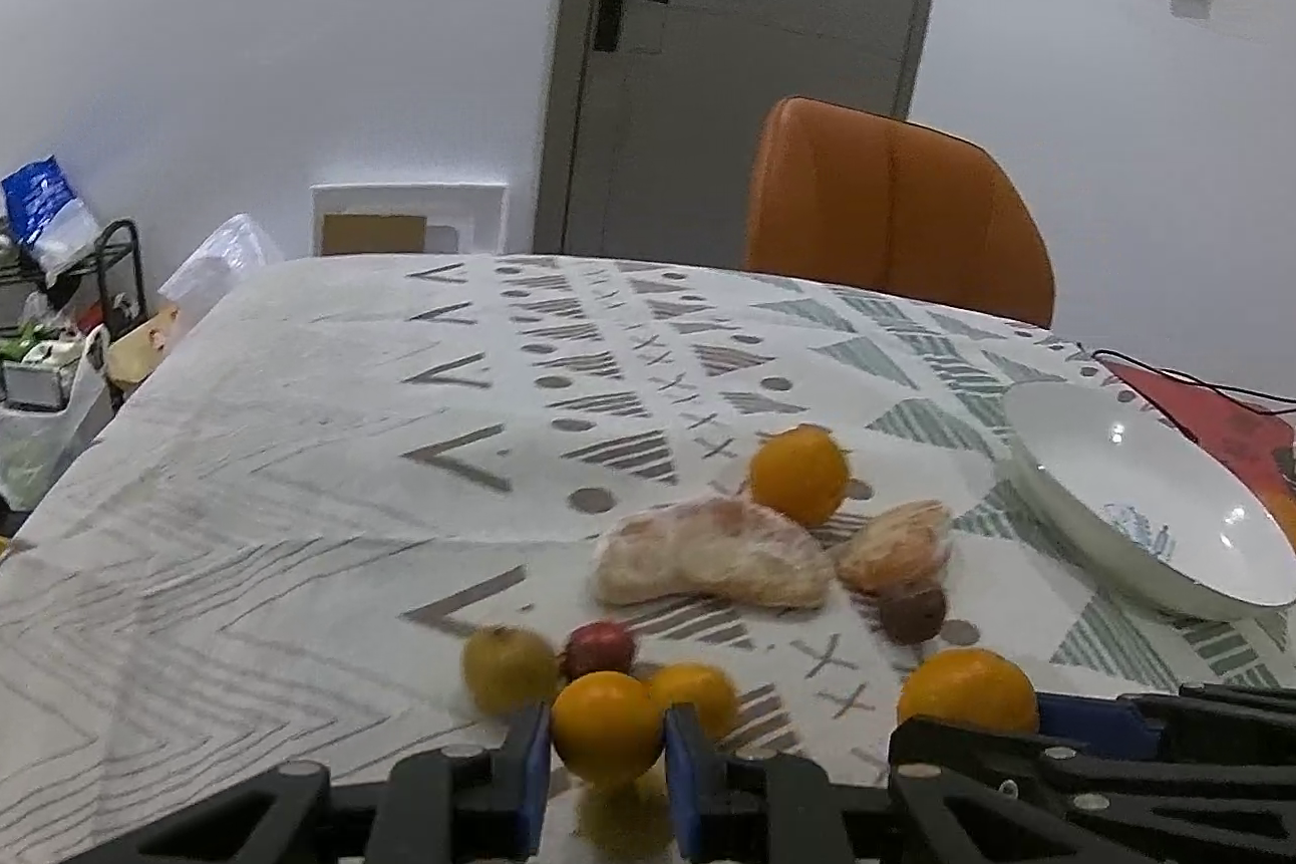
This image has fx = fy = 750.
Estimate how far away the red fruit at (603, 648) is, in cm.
22.0
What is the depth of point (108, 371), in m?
1.373
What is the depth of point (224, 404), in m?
0.326
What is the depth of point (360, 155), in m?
1.502
